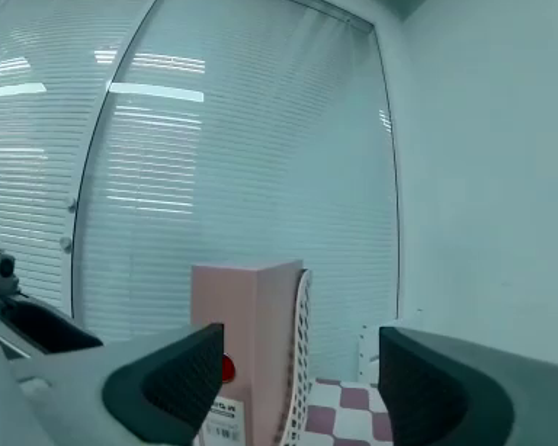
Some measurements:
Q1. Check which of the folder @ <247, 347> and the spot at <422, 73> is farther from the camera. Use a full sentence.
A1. Looking at the folder @ <247, 347> and the spot at <422, 73>, the one further back is the spot at <422, 73>.

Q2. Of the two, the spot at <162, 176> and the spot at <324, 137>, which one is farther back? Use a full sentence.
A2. Comparing the spot at <162, 176> with the spot at <324, 137>, the object at greater depth is the spot at <324, 137>.

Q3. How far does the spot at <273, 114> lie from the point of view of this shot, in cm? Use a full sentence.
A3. The spot at <273, 114> lies at roughly 71.9 cm from the camera.

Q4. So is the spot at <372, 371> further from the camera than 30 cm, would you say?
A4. Yes

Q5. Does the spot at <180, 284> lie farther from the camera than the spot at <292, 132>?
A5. No

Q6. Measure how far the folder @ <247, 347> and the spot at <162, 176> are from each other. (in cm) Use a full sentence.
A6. The real-world distance between the folder @ <247, 347> and the spot at <162, 176> is approximately 58.6 cm.

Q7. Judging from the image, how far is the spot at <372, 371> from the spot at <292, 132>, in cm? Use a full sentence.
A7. The Euclidean distance from the spot at <372, 371> to the spot at <292, 132> measures 85.4 cm.

